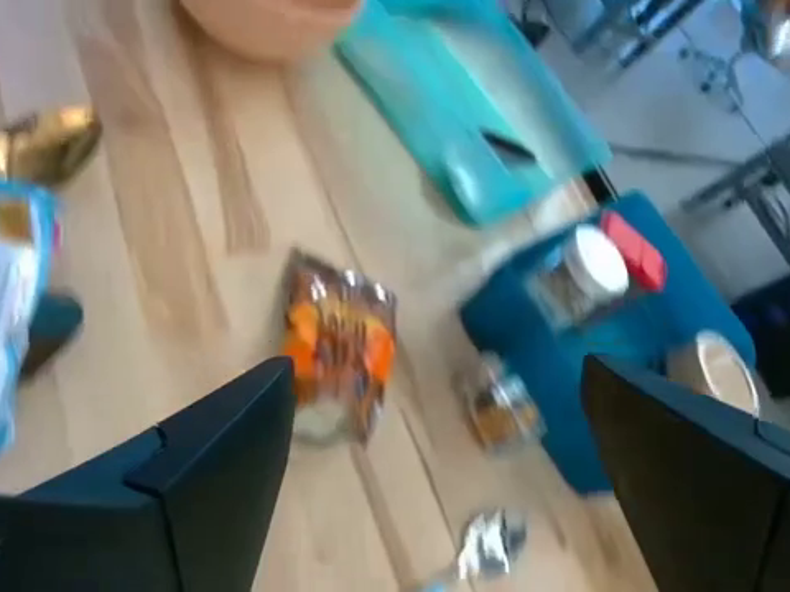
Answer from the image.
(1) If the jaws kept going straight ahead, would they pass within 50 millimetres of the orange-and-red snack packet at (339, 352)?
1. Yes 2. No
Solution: 2
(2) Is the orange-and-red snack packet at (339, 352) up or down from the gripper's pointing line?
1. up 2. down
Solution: 2
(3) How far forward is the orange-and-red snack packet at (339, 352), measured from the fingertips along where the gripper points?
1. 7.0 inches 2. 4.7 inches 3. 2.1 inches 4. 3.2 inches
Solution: 1
